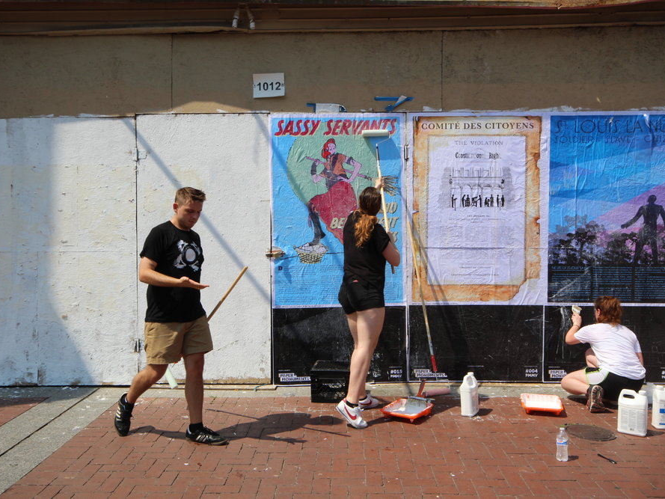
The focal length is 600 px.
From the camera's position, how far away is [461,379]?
5925 millimetres

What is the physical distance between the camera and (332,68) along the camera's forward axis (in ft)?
19.1

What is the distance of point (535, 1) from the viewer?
556 centimetres

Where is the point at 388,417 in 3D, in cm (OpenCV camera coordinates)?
(47, 140, 504)

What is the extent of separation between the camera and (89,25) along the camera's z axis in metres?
5.72

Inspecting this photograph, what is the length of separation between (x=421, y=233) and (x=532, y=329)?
4.73ft

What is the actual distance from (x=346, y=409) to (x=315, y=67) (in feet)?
10.6

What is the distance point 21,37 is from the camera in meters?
5.79

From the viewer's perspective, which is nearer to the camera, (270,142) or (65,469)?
(65,469)

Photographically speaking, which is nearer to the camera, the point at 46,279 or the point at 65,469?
the point at 65,469

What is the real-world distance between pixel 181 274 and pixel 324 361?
183 cm

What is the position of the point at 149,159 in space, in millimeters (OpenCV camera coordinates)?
(-1780, -875, 5804)

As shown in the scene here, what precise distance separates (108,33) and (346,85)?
2371 mm

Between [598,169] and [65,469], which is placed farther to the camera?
[598,169]

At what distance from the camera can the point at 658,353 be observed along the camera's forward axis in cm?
589

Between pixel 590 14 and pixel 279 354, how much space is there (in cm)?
441

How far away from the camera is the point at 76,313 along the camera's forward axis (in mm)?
5841

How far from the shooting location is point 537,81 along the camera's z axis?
5833 mm

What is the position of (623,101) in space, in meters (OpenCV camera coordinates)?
(2.80, -1.42, 5.83)

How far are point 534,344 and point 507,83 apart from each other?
100 inches

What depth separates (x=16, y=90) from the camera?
5.79 meters
